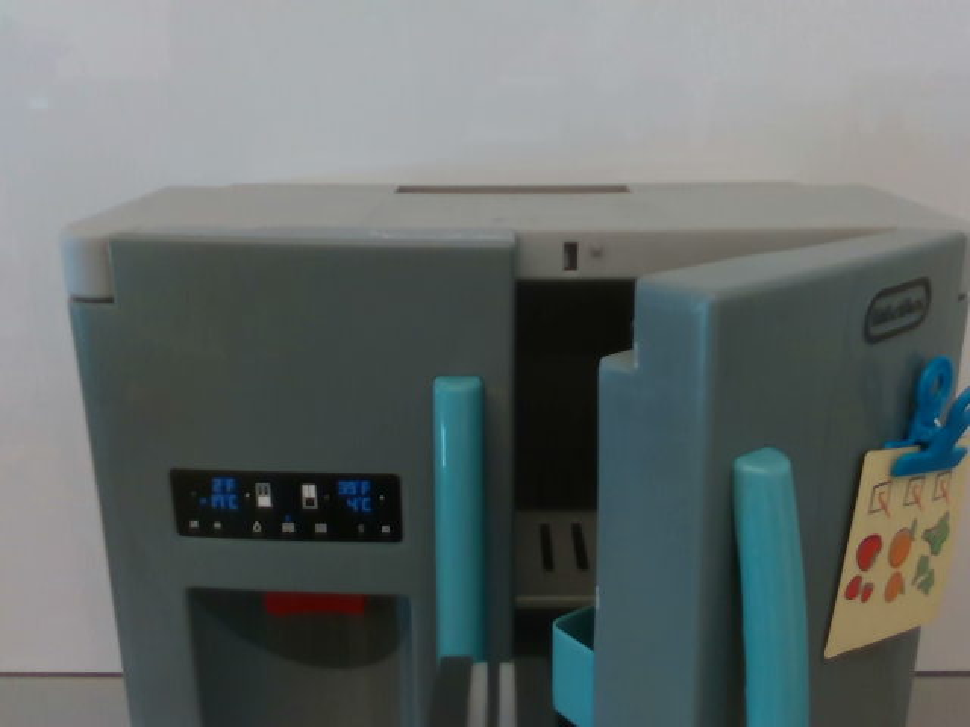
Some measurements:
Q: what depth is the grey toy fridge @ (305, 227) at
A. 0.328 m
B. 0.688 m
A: A
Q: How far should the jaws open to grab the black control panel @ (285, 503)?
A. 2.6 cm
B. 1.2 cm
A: A
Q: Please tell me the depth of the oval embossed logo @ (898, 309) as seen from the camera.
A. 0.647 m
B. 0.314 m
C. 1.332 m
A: B
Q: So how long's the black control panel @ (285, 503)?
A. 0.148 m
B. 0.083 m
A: B
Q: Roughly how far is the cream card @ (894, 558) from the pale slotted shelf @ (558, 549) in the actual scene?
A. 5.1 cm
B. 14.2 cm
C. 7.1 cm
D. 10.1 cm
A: B
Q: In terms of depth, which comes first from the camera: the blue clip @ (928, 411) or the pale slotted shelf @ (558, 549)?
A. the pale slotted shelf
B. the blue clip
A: B
